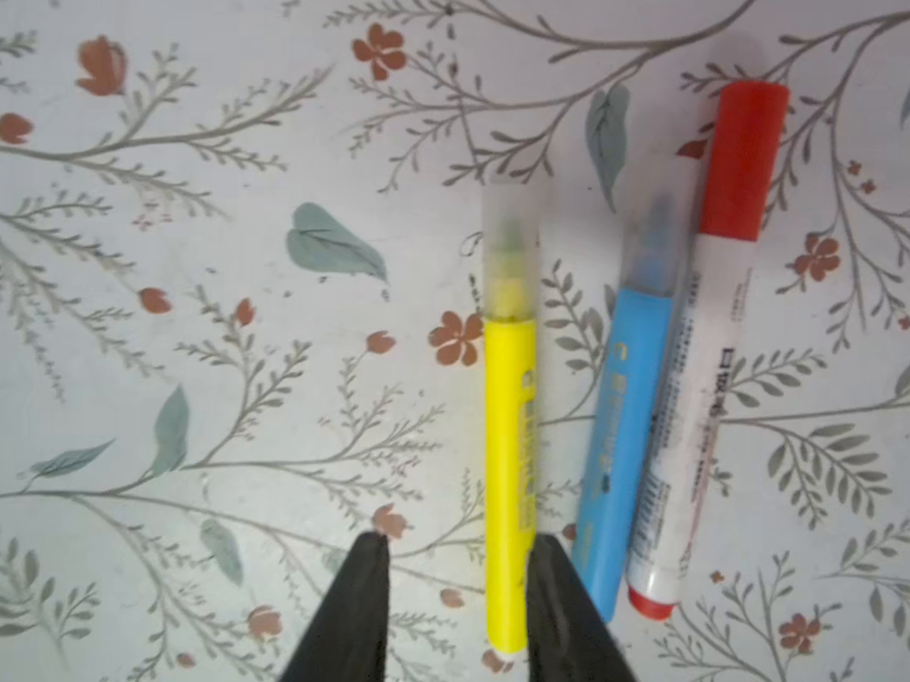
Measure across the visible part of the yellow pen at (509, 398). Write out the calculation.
Physical span ≈ 13.4 cm
Edges: (509, 183), (509, 655)
Span in pixels = 655 − 183 = 472 px
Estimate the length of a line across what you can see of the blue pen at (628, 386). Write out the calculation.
Physical span ≈ 1.5 cm
Edges: (600, 381), (656, 392)
Span in pixels = √((656 − 600)² + (392 − 381)²) = 57 px
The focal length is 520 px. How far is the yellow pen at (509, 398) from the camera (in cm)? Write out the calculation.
Depth = focal length × physical span ÷ span in pixels = 520 × 13.4 ÷ 472 = 14.8 cm
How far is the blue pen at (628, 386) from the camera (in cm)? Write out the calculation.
Depth = focal length × physical span ÷ span in pixels = 520 × 1.5 ÷ 57 = 13.7 cm
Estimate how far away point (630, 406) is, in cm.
14.5
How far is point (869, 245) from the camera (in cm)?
15.2
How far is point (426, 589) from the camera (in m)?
0.169
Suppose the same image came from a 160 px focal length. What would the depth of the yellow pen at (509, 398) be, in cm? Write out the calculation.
Depth = focal length × physical span ÷ span in pixels = 160 × 13.4 ÷ 472 = 4.5 cm
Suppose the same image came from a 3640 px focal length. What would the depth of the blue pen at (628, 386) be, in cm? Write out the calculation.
Depth = focal length × physical span ÷ span in pixels = 3640 × 1.5 ÷ 57 = 95.8 cm
